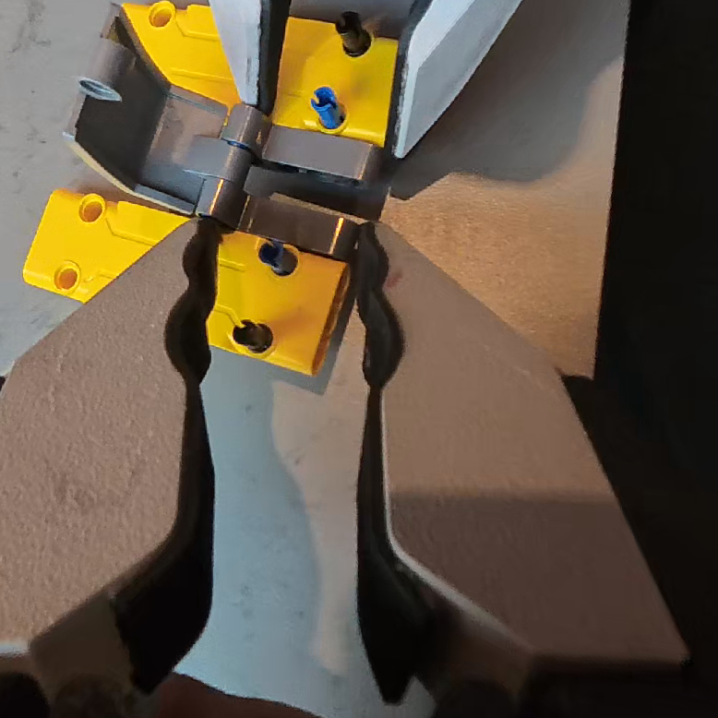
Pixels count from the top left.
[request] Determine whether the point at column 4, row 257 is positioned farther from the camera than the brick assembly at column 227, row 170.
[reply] yes
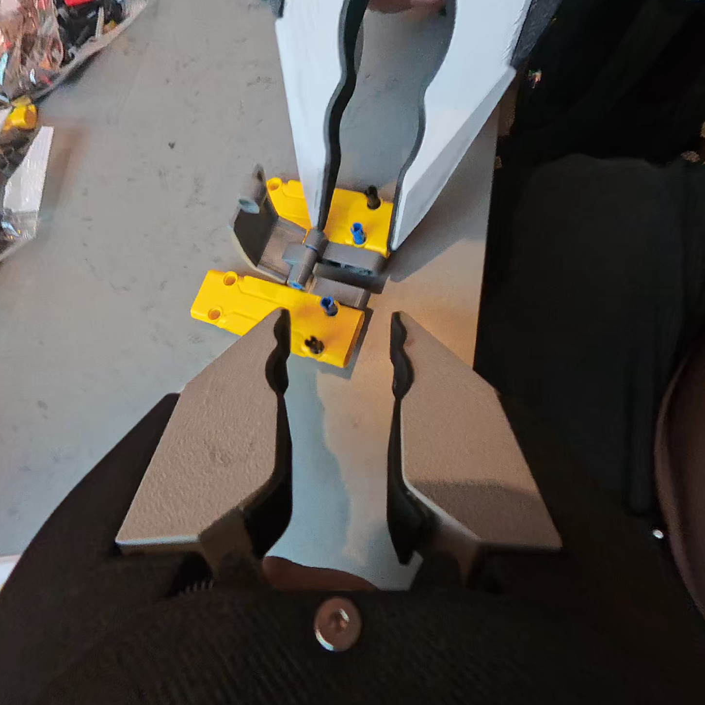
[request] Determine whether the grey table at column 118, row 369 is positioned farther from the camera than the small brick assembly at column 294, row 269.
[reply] yes
